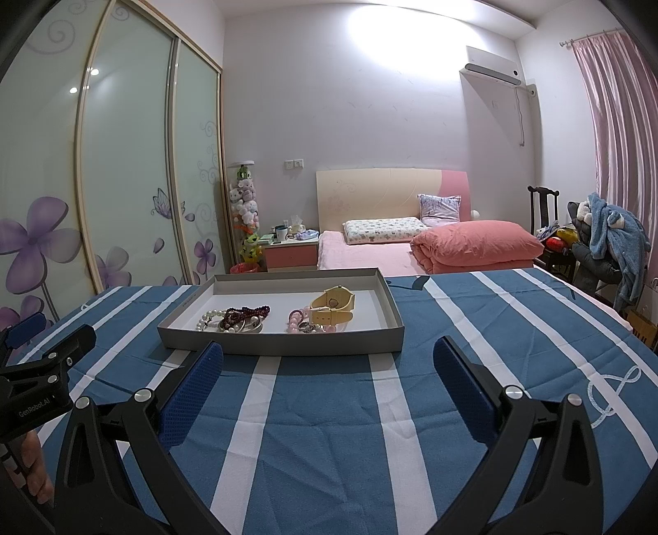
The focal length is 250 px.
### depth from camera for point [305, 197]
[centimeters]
225.6

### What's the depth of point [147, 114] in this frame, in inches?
39.4

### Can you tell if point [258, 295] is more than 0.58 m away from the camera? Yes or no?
No.

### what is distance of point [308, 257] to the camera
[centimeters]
205.3

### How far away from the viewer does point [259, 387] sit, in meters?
0.236

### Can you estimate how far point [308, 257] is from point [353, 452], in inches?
75.4

